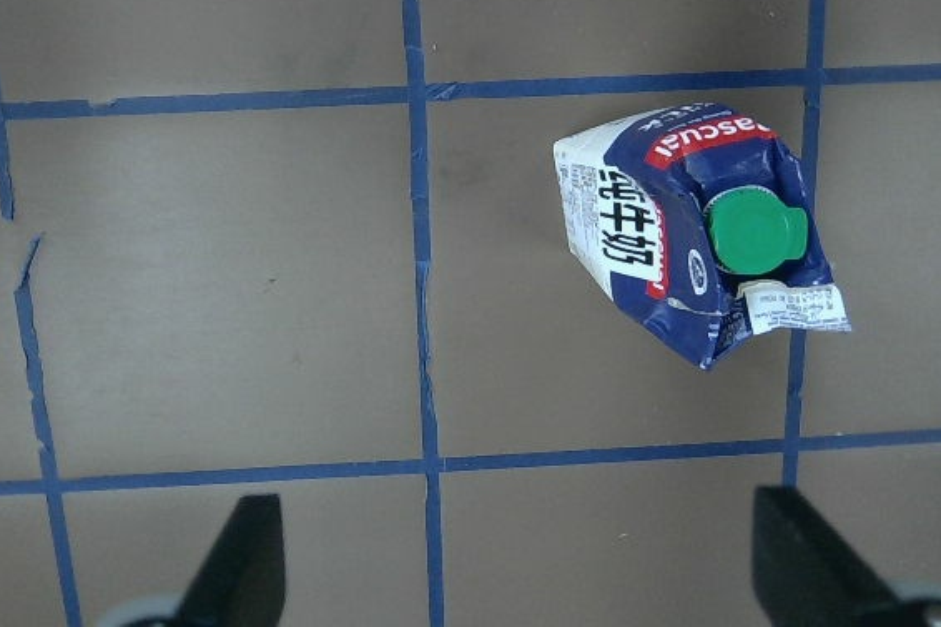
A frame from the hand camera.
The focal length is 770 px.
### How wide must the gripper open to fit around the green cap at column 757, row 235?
3.5 centimeters

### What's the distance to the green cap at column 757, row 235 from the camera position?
27.9 centimeters

